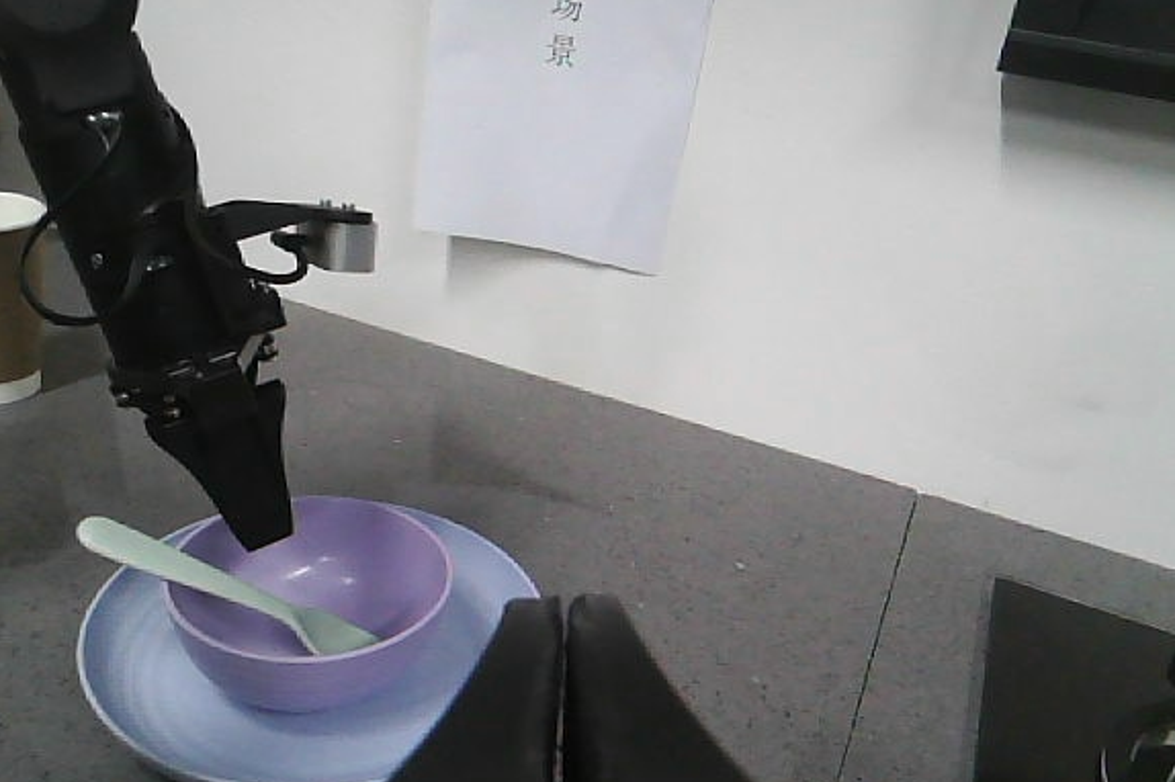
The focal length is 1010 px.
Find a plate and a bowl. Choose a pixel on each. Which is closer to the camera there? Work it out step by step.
Plate: at (238, 752), depth ≈ 45.2 cm
Bowl: at (361, 561), depth ≈ 55.5 cm
Compare the depths: 45.2 < 55.5
Closer: plate
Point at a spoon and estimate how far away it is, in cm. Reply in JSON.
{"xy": [330, 635], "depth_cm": 50.5}
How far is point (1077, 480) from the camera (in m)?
0.738
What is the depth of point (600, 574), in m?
0.630
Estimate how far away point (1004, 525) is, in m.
0.756
